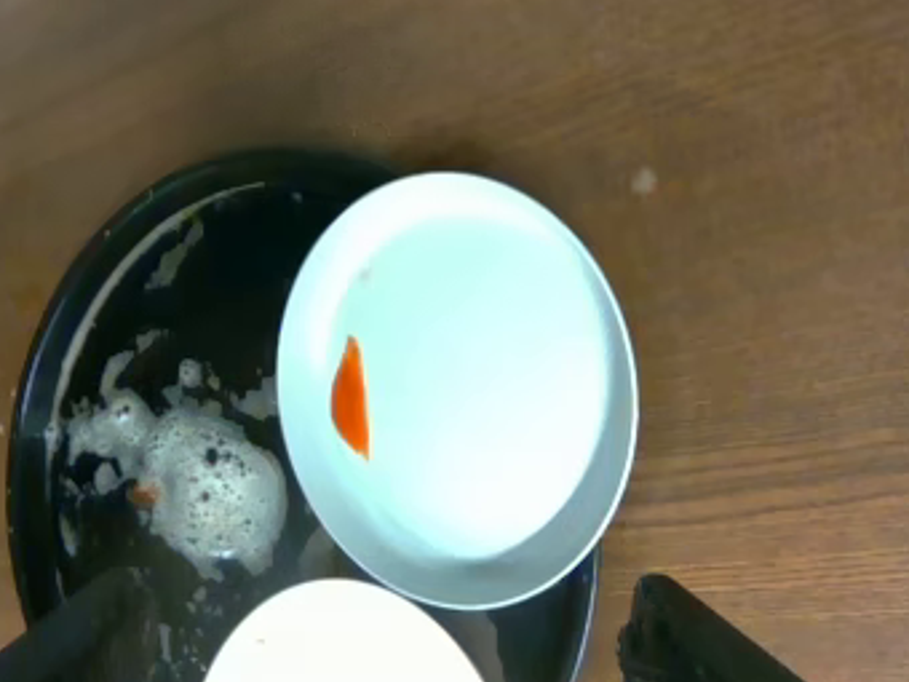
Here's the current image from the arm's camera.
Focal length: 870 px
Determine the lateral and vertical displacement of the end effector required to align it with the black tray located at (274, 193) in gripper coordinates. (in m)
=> 0.060 metres left; 0.071 metres down
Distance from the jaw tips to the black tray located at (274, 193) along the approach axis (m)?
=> 0.370 metres
